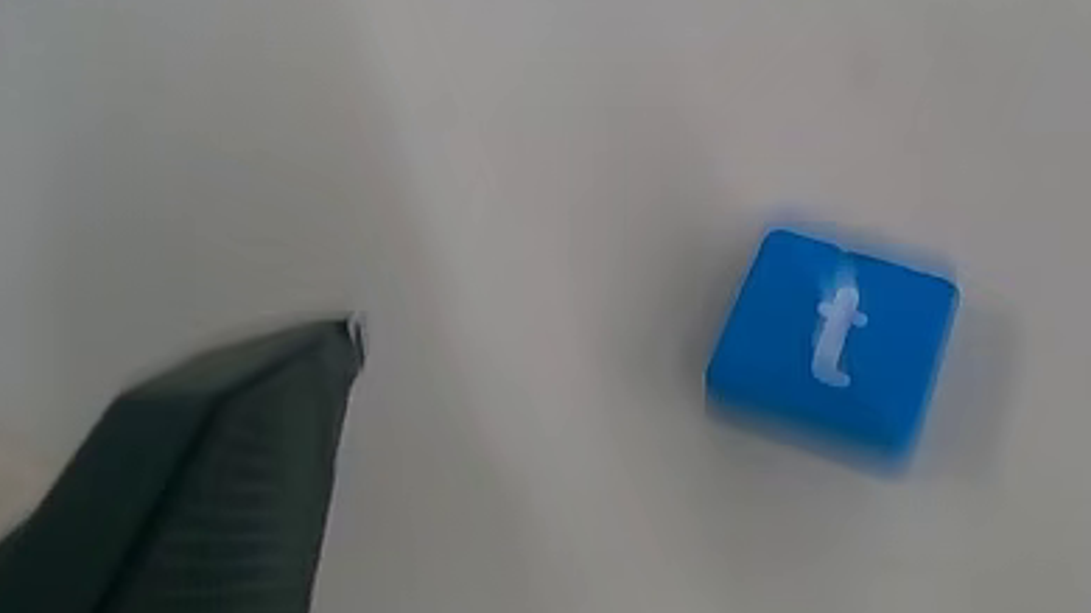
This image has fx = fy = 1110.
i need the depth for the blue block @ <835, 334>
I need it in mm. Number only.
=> 171
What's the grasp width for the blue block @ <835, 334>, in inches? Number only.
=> 1.3
